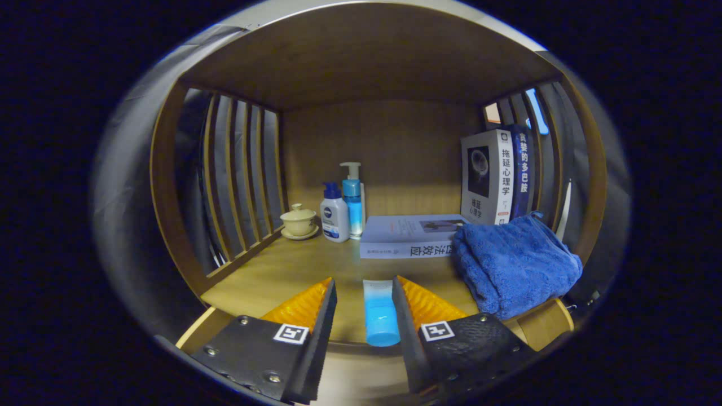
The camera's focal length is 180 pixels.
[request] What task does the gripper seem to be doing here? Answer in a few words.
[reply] picking up or placing a tube
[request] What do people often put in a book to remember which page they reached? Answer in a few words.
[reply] a bookmark
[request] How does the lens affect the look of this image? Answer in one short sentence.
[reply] The fisheye lens bends straight edges and leaves the corners of the image dark.
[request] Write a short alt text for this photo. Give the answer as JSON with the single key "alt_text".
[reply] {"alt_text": "Fisheye view of a gripper in front of a wooden shelf holding books, a blue towel, bottles and a lidded cup"}
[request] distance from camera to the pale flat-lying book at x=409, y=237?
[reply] about 32.5 cm
